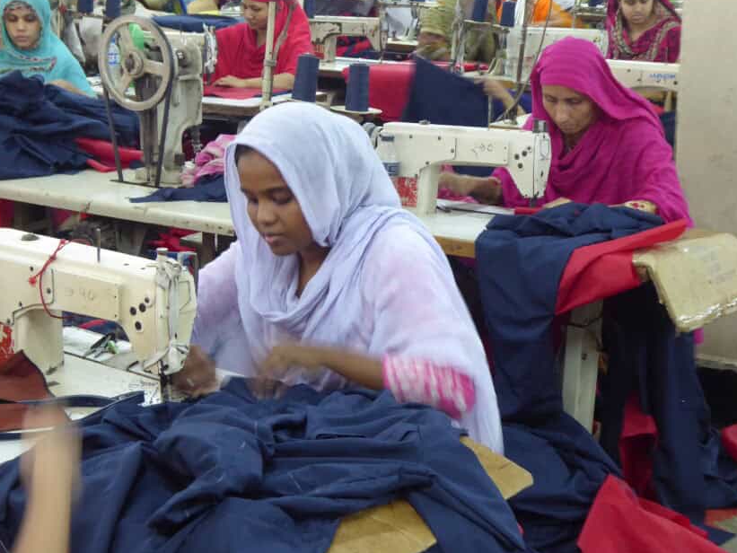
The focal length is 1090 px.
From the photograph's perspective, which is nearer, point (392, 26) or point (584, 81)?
point (584, 81)

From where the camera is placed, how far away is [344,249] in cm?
190

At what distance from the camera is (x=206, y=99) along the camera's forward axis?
441 centimetres

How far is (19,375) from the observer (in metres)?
1.79

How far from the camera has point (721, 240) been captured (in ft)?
8.79

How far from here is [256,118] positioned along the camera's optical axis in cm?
188

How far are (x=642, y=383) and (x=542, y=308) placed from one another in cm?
40

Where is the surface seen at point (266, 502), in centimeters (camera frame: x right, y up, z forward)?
(-12, -26, 124)

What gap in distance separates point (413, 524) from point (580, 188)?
2.08 metres

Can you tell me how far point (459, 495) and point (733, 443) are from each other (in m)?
2.11

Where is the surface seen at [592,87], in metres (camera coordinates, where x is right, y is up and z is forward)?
(0.63, 0.53, 3.05)

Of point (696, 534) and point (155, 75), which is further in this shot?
point (155, 75)

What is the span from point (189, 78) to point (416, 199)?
2.60 feet

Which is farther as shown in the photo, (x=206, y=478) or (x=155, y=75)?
(x=155, y=75)

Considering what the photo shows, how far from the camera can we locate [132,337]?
1.72 meters

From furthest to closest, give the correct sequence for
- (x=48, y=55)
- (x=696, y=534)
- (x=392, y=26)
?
1. (x=392, y=26)
2. (x=48, y=55)
3. (x=696, y=534)

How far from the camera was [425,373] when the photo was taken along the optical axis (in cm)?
170

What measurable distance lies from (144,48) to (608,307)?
1536 millimetres

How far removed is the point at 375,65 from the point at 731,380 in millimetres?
2152

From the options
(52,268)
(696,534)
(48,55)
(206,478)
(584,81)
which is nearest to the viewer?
(206,478)

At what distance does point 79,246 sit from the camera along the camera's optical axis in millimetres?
1795

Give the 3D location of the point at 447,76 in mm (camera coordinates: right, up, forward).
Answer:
(281, 711, 3871)

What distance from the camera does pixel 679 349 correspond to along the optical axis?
2.77 meters
